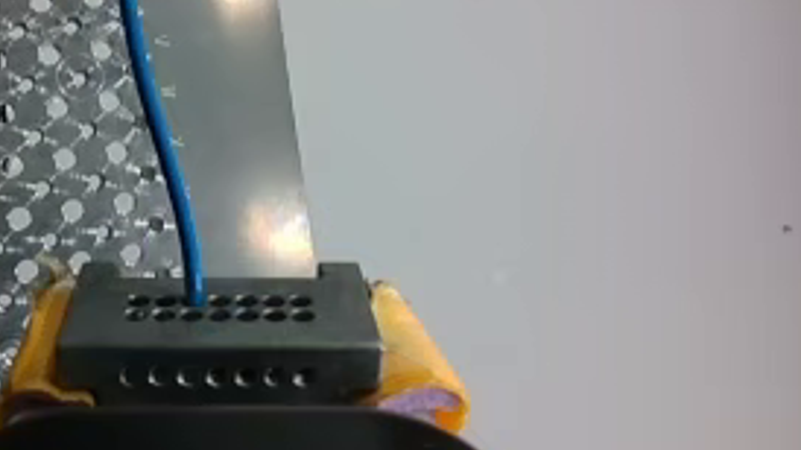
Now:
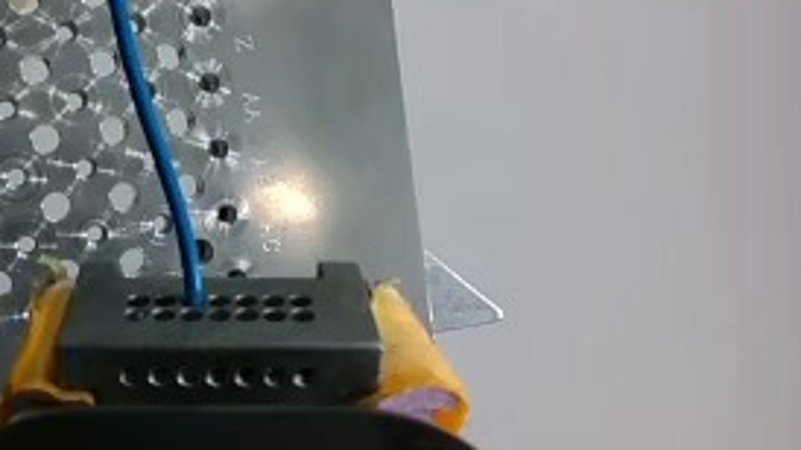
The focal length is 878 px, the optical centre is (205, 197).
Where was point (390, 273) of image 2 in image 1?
hidden
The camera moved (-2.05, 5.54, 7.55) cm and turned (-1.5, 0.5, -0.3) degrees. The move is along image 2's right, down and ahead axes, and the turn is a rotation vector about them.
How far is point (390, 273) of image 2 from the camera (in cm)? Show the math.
Same point in image 1: hidden, so can't triangulate
Estimated depth ≈ 27.8 cm
